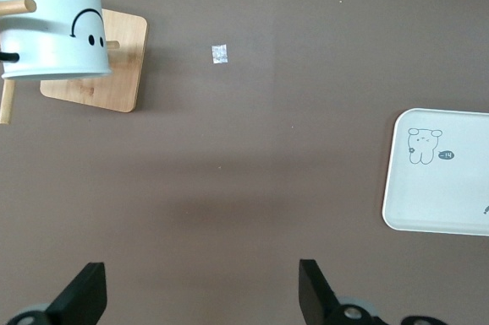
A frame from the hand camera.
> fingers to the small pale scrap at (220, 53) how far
0.442 meters
